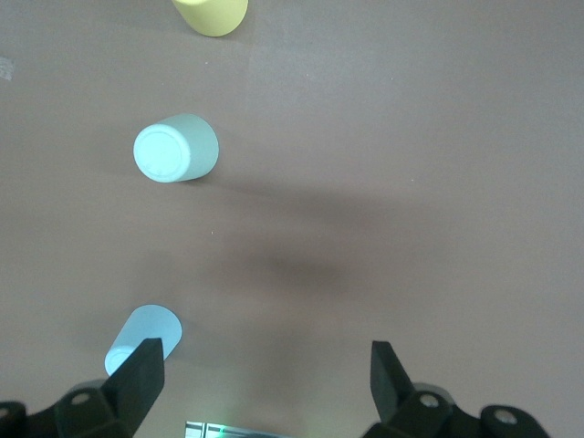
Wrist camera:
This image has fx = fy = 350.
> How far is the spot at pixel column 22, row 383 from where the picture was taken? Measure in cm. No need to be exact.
53 cm
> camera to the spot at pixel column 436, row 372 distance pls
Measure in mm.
503 mm
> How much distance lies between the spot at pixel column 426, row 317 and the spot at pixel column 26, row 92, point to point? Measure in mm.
570 mm
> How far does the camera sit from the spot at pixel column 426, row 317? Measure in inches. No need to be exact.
19 in
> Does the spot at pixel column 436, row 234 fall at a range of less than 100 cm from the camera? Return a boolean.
true
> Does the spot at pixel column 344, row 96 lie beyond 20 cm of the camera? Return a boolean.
true
